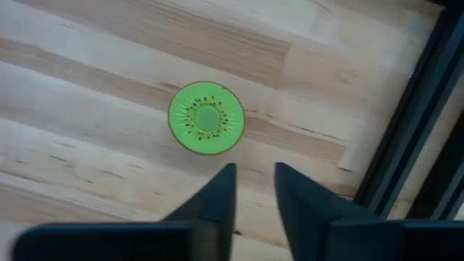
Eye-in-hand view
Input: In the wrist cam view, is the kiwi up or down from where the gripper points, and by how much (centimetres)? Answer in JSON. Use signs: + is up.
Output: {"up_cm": 0.9}
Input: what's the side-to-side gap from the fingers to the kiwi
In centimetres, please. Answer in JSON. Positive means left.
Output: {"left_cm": 3.0}
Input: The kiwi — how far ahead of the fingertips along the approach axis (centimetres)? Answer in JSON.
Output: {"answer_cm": 5.2}
